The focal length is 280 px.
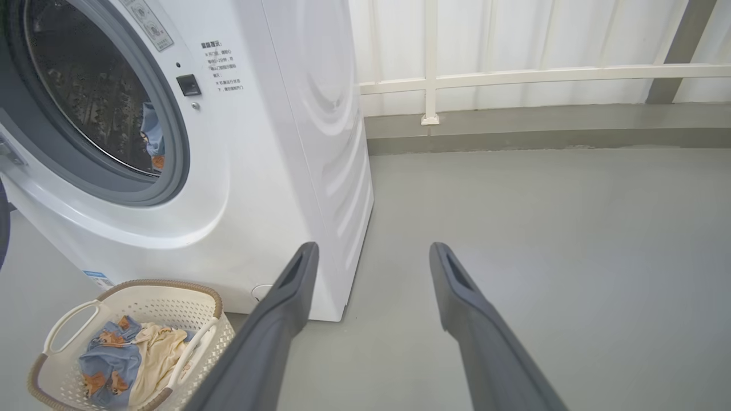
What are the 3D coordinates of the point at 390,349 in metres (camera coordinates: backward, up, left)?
(-0.478, -0.252, -0.045)

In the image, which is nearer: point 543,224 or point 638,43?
point 543,224

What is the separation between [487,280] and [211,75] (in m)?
0.564

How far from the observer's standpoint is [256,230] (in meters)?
0.394

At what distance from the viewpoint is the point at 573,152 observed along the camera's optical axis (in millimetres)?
883

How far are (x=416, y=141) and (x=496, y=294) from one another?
2.016 ft

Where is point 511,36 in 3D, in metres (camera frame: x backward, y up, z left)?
(-0.889, 0.533, -0.474)

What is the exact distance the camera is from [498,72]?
0.941 meters

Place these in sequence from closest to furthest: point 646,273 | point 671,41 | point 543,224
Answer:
point 646,273 < point 543,224 < point 671,41

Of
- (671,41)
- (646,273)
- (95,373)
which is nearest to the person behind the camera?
(95,373)

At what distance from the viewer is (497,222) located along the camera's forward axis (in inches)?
26.97

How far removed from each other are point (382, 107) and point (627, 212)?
2.692 feet

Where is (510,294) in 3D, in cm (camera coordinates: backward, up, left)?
(-52.4, -17.4, -27.5)

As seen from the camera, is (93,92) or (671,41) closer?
(93,92)

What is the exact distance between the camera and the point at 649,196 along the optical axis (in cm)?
66.4

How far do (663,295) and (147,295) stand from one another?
0.944 m

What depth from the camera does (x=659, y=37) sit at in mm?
799

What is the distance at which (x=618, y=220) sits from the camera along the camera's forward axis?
24.61 inches

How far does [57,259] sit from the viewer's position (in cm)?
85.9

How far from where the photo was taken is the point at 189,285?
1.629 feet

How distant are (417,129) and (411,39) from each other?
29.7 cm

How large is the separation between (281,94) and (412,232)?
49.2 centimetres

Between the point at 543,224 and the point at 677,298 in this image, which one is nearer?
the point at 677,298
